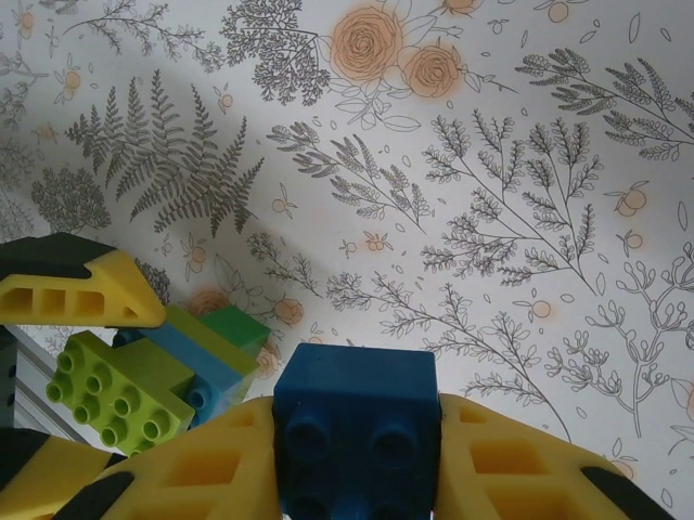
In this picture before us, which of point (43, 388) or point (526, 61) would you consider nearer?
point (526, 61)

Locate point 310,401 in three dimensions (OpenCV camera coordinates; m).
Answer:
(-0.007, 0.027, 0.080)

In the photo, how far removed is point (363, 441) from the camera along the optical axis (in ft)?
0.260

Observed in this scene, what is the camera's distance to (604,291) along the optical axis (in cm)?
21.3

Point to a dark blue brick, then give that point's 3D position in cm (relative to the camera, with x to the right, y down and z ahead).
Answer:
(356,406), at (0.1, 2.7, 7.9)

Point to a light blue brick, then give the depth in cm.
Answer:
(201, 374), 19.6 cm

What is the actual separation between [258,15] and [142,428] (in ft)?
0.755

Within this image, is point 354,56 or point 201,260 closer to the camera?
point 354,56

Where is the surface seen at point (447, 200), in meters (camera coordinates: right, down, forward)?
(0.053, -0.032, 0.231)

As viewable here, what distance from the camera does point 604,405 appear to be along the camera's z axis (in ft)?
0.717

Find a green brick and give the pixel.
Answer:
(241, 327)

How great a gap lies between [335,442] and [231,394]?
0.462ft

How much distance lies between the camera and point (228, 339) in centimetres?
24.4

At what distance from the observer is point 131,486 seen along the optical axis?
6.0 centimetres

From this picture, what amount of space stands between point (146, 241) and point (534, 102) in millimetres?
255

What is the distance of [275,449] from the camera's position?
0.079 meters

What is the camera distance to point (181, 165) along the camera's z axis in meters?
0.276

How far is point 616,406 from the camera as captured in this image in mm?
217

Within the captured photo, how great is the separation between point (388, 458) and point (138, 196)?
0.896 ft

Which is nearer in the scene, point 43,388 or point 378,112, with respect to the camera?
point 378,112
